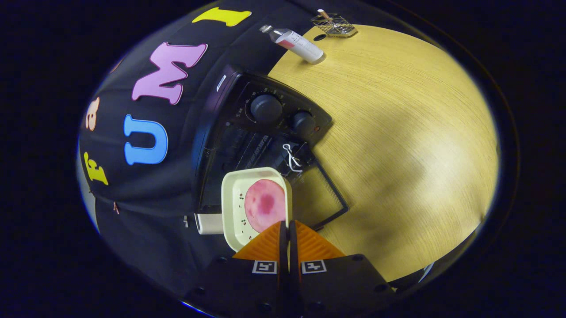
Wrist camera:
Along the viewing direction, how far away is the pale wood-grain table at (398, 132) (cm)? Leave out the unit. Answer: 16.2
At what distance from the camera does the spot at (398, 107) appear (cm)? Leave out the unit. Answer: 15.8
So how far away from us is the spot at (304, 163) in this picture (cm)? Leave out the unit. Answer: 23.8
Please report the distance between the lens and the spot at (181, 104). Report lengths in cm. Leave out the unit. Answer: 48.8
